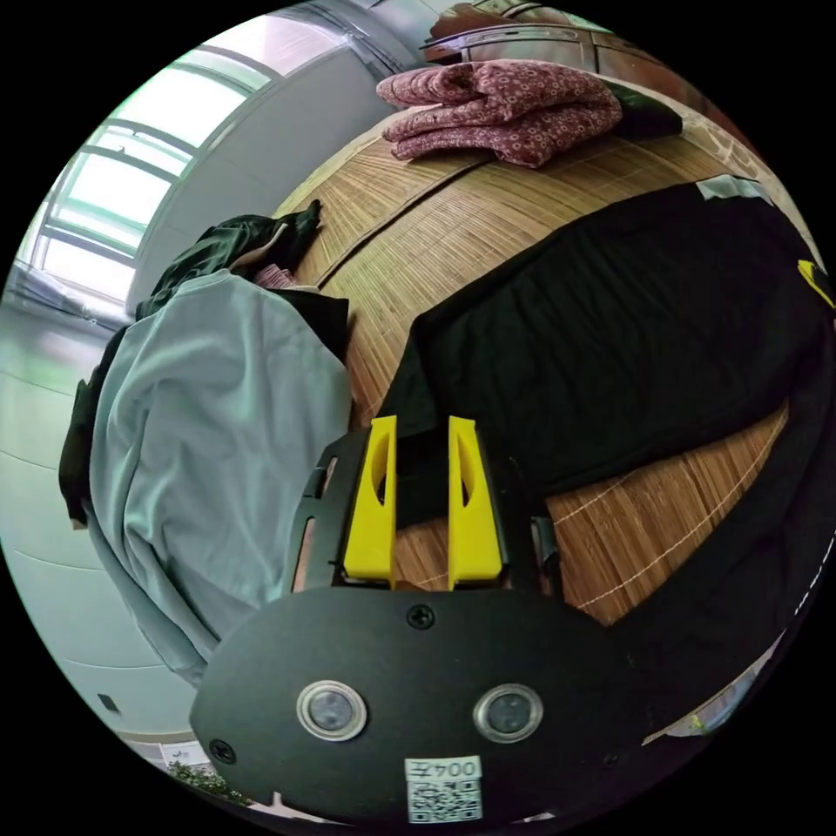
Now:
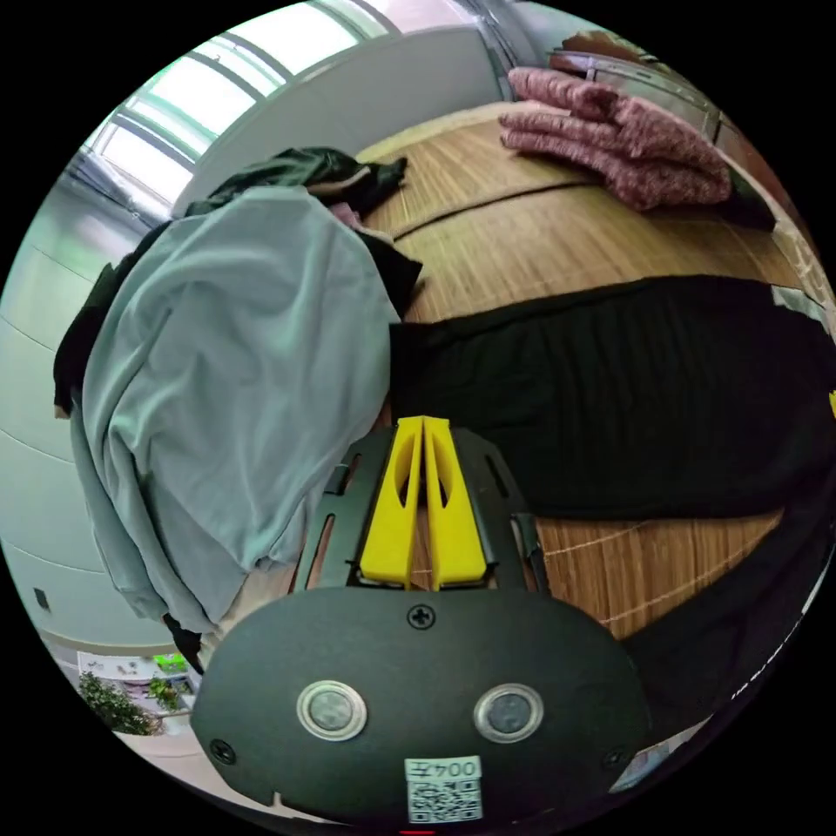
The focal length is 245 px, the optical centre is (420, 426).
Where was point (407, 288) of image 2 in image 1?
[343, 326]
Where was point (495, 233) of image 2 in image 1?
[405, 247]
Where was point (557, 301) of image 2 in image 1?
[475, 289]
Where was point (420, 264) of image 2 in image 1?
[346, 300]
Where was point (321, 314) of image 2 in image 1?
[269, 378]
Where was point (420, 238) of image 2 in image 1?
[342, 275]
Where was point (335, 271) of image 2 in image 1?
[270, 335]
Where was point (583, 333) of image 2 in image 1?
[504, 310]
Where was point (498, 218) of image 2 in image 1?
[405, 230]
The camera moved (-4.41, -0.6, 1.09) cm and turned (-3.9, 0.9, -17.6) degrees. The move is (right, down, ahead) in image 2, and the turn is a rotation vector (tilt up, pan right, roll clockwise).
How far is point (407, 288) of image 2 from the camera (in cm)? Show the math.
Same point in image 1: (343, 326)
Lens distortion: too large to triangulate
Depth by eye ≈ 26.6 cm
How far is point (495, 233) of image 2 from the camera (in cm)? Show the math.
Same point in image 1: (405, 247)
Lens distortion: too large to triangulate
Depth by eye ≈ 25.0 cm
